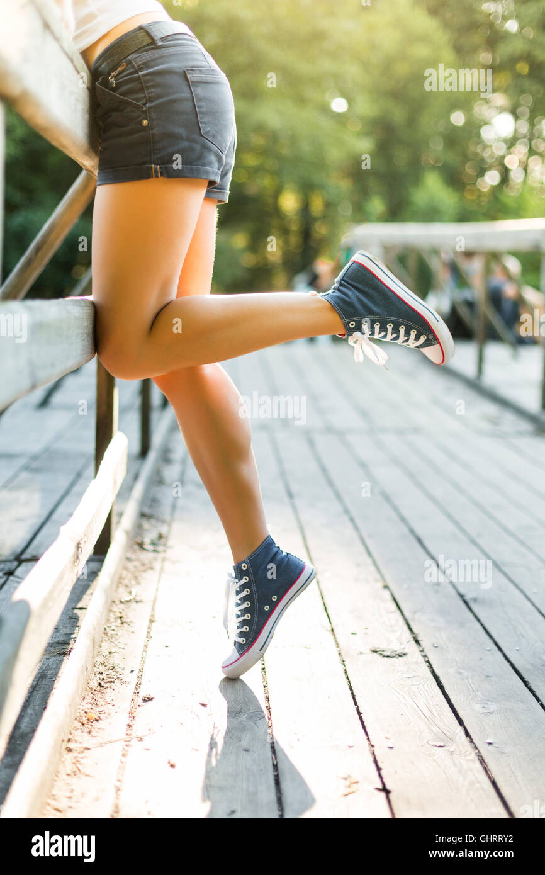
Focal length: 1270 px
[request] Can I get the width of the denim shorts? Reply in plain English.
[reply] 31 centimeters, roughly.
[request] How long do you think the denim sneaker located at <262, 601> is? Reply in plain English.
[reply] close to 24 centimeters
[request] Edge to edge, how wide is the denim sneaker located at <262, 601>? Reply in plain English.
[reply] It measures about 11 centimeters.
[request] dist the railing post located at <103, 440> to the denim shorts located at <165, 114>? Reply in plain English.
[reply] Roughly 93 centimeters in a straight line.
